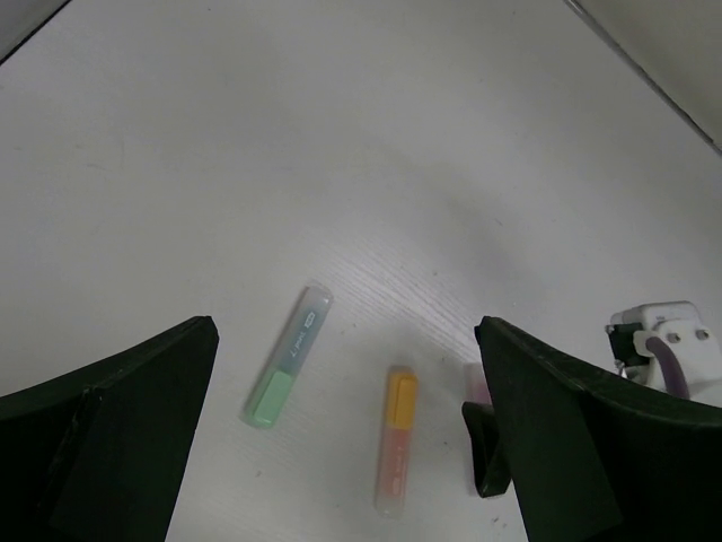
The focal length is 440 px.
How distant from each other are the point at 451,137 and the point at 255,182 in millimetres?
195

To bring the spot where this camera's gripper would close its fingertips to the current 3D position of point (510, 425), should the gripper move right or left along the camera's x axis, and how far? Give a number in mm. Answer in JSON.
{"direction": "right", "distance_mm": 46}

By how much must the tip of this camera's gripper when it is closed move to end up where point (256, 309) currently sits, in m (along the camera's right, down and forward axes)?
(-0.081, 0.010, 0.205)

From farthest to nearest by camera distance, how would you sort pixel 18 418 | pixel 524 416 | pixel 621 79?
1. pixel 621 79
2. pixel 524 416
3. pixel 18 418

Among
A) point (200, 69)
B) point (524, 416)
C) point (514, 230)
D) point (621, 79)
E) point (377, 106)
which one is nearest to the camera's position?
point (524, 416)

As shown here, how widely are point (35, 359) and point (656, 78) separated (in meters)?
0.70

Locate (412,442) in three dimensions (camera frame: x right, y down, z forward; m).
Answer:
(0.042, 0.143, 0.384)

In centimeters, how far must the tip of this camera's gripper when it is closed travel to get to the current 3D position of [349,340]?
22.9

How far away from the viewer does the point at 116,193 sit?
1.090ft

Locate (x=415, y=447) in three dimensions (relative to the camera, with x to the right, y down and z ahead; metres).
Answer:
(0.045, 0.148, 0.384)

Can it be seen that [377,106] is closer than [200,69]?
No

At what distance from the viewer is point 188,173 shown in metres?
0.35

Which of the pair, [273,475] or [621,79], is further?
[621,79]

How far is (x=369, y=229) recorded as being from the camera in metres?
0.39

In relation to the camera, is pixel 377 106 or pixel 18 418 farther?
pixel 377 106

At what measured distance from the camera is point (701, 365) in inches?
8.77

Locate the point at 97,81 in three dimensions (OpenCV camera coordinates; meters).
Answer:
(-0.205, -0.150, 0.336)

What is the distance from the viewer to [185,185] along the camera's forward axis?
13.71 inches

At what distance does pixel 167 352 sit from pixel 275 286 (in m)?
0.25

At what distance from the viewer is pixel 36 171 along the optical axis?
0.32m

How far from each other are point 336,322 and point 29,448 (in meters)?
0.31

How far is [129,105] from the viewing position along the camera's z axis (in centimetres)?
34.2

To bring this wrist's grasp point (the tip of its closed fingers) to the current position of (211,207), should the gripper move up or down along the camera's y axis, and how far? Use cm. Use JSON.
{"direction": "up", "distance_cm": 7.2}

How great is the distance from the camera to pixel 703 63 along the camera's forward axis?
1.638 ft

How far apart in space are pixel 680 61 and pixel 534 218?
0.28 meters

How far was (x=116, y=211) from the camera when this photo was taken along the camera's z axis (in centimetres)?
33.1

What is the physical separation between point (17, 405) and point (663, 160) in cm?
62.7
